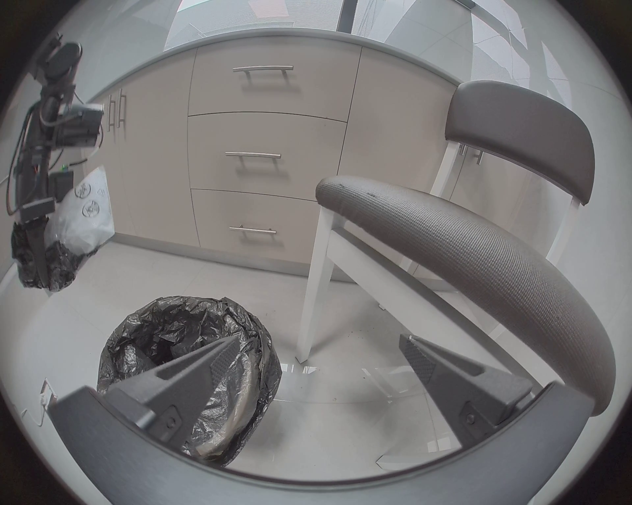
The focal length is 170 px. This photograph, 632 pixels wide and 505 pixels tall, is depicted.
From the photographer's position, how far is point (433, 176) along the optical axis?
16.48 inches

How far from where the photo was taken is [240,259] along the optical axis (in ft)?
2.154

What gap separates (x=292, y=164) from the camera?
0.419m

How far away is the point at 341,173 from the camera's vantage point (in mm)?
430

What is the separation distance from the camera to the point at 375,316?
1.901 ft

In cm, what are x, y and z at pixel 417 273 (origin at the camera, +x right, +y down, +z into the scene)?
(40.6, 8.3, 61.8)

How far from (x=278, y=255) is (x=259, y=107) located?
1.462 ft

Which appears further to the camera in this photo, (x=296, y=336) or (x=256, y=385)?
(x=296, y=336)

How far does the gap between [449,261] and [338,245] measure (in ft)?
0.415

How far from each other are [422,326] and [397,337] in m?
0.481

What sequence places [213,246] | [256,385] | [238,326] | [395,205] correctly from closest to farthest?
[395,205]
[256,385]
[238,326]
[213,246]

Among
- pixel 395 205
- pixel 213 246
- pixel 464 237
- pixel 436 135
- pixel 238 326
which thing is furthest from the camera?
pixel 213 246

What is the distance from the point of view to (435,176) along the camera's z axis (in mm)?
418

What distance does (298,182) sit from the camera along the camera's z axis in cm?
44.6

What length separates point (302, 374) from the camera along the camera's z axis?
0.379 m

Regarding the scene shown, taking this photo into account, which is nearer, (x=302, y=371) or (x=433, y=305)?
(x=433, y=305)

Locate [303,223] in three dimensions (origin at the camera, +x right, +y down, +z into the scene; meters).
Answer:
(-0.039, -0.089, 0.514)

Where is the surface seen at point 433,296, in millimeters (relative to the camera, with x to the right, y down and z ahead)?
(100, 37, 125)

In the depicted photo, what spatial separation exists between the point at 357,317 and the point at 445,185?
20.54 inches

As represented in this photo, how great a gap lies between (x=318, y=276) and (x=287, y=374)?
31.1 cm

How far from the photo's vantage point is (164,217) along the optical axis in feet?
1.629

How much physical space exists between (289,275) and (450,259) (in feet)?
2.111

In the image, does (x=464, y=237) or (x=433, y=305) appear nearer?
(x=464, y=237)
